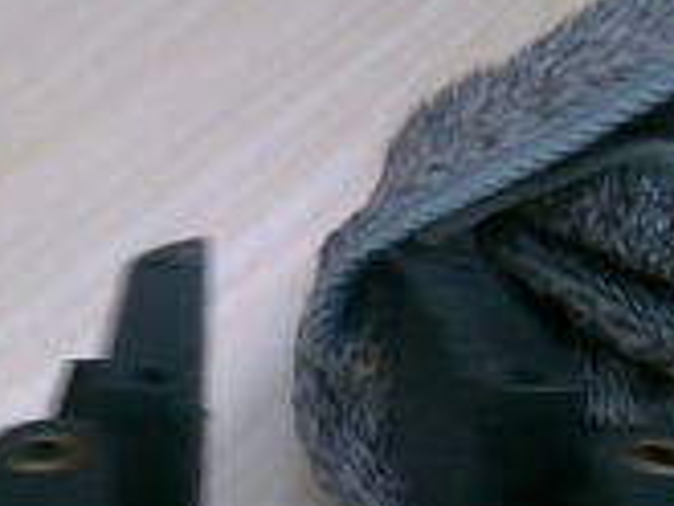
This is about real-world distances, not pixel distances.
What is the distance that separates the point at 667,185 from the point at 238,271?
0.404 ft

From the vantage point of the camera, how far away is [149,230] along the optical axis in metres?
0.22

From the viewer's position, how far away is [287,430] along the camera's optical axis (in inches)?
7.32

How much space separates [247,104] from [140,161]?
35 millimetres

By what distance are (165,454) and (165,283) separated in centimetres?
3.0

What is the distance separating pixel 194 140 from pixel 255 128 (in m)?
0.02

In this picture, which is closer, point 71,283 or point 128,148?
point 71,283

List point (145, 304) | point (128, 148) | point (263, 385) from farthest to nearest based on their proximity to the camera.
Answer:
1. point (128, 148)
2. point (263, 385)
3. point (145, 304)

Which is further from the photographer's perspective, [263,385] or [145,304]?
[263,385]

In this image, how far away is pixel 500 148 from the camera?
0.320ft

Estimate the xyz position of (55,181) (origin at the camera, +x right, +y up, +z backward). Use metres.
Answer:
(-0.074, 0.019, -0.226)

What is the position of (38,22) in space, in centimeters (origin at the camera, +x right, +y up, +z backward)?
(-9.2, 7.1, -26.6)

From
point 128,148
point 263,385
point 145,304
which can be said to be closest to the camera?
point 145,304

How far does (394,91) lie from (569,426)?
181 mm

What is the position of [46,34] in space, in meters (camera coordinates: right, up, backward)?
(-0.089, 0.067, -0.262)

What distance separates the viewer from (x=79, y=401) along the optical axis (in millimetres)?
80

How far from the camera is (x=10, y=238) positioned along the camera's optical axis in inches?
8.44

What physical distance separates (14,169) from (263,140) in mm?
67

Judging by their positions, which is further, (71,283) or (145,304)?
(71,283)

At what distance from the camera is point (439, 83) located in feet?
0.83

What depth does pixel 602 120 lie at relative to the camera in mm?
93

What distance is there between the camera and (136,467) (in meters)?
0.08

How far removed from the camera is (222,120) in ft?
0.79
